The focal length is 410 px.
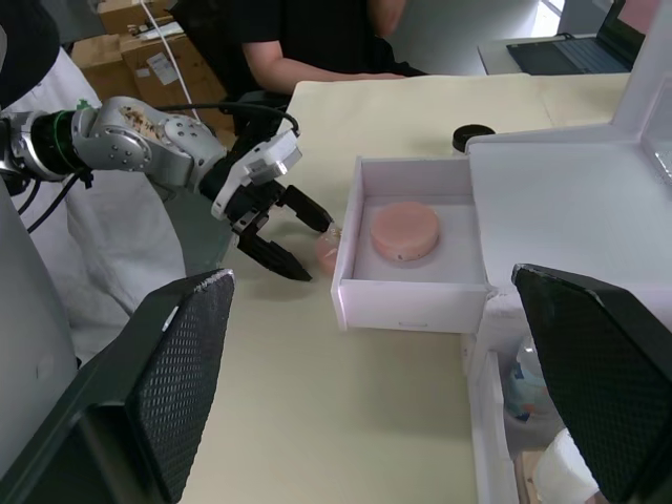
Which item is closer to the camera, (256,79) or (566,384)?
(566,384)

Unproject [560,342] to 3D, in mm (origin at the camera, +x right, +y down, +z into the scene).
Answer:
(47, 20, 85)

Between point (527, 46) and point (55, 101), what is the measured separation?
1.016 meters

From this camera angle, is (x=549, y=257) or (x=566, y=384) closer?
(x=566, y=384)

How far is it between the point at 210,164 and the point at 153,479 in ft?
1.155

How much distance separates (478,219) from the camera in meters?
0.279

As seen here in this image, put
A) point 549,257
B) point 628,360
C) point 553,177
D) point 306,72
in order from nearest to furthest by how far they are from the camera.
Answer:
point 628,360
point 549,257
point 553,177
point 306,72

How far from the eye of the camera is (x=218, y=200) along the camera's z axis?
372 mm

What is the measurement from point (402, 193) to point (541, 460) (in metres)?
0.228

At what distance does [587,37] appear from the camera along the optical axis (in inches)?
39.25

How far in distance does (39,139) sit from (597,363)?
0.443 m

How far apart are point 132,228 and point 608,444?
95.0cm

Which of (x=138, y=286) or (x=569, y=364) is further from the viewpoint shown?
(x=138, y=286)

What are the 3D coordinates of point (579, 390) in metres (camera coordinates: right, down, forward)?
(0.047, 0.028, 0.078)

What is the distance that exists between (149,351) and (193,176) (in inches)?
13.85

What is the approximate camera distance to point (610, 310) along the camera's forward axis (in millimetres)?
71

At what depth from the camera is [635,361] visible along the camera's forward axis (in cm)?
6.4

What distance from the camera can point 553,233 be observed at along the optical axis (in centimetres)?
25.8

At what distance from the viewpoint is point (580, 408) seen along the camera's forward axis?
7.7cm

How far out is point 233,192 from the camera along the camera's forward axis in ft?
1.205

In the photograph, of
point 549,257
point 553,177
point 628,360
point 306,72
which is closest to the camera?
point 628,360

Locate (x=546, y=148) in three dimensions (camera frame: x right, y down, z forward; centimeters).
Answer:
(16.7, -7.7, 32.3)

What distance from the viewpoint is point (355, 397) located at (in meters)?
0.321
